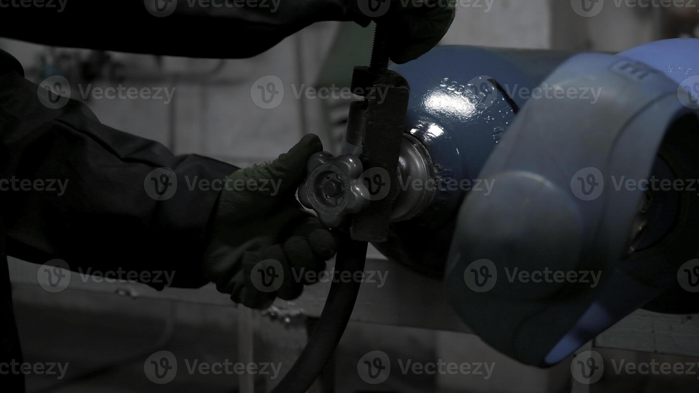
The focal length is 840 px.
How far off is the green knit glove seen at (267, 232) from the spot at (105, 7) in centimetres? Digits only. 20.9
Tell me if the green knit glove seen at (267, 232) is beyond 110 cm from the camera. nope
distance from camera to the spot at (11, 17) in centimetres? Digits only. 63.9
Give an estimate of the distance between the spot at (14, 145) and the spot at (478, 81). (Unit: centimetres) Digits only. 37.7
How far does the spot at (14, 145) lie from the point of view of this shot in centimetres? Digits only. 66.6
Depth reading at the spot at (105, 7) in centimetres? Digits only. 61.8
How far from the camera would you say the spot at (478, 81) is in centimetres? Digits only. 68.6
